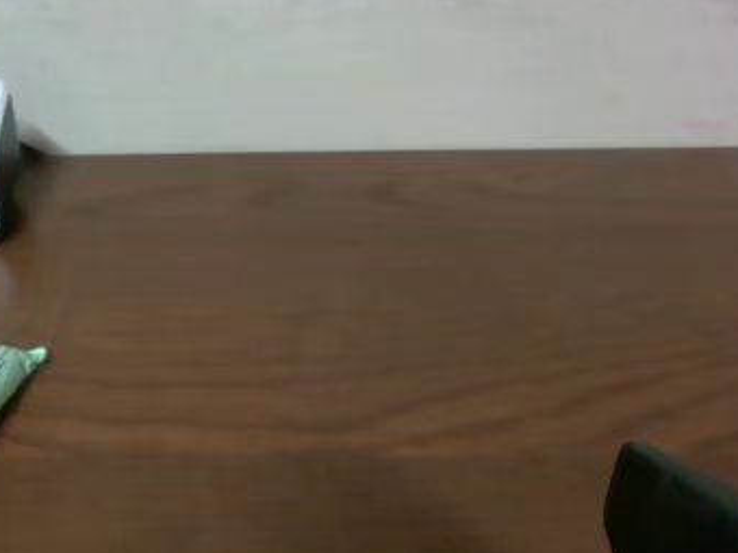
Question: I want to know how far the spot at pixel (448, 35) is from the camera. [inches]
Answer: 22.5 in

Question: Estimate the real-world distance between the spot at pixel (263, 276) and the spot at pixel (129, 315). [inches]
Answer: 3.5 in

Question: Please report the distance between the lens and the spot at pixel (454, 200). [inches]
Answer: 21.3 in

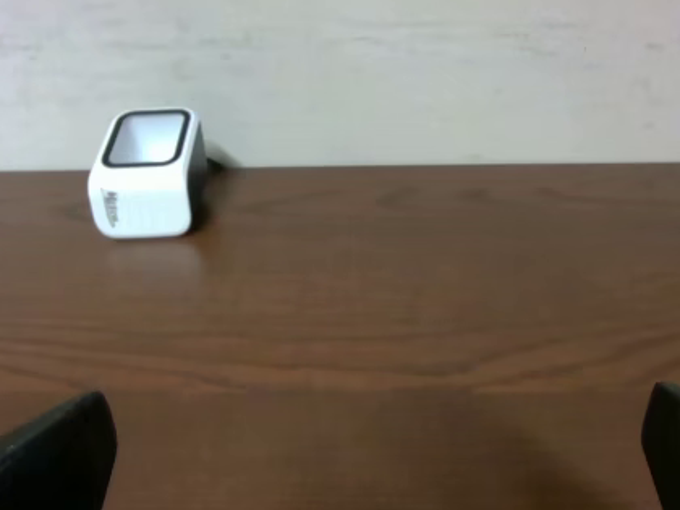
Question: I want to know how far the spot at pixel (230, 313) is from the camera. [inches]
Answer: 15.3 in

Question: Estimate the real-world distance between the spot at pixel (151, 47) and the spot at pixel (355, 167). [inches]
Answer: 9.9 in

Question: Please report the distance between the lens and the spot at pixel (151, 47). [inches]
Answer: 22.0 in

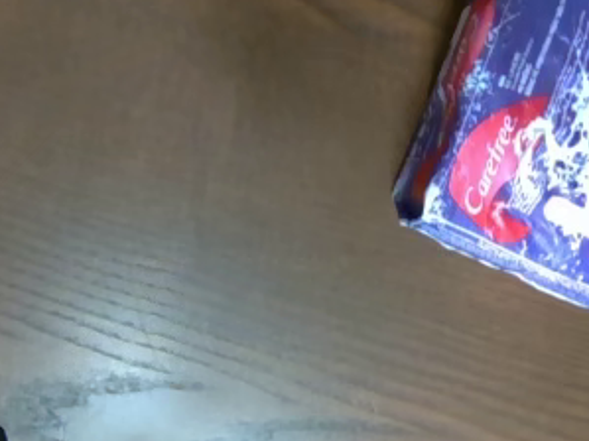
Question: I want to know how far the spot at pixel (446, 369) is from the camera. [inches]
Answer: 12.7 in

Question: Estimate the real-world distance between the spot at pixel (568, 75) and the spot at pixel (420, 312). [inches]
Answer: 5.2 in

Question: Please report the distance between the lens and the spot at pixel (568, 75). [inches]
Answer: 9.9 in

